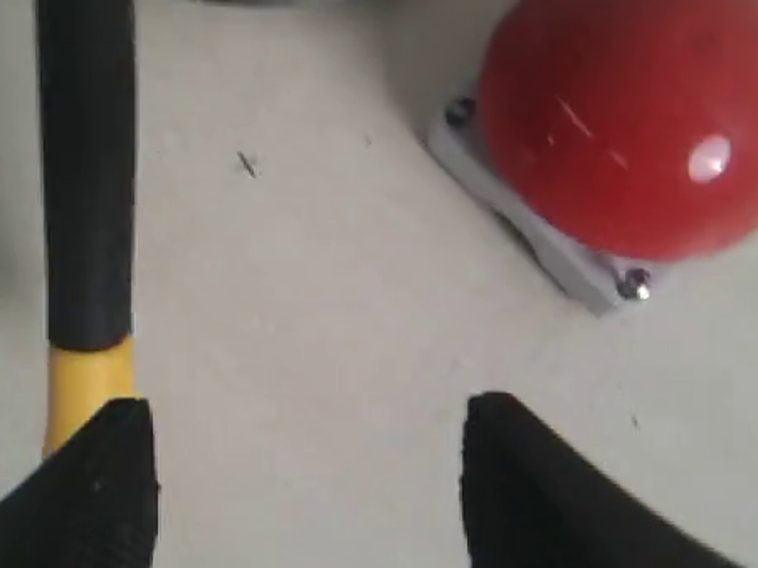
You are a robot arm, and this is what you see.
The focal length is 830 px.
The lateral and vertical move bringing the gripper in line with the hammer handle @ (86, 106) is 4.8 cm left and 3.5 cm up.
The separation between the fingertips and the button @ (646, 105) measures 14.1 cm.
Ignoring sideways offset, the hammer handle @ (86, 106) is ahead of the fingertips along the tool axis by 7.9 cm.
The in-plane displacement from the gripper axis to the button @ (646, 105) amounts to 8.7 cm right and 2.9 cm up.
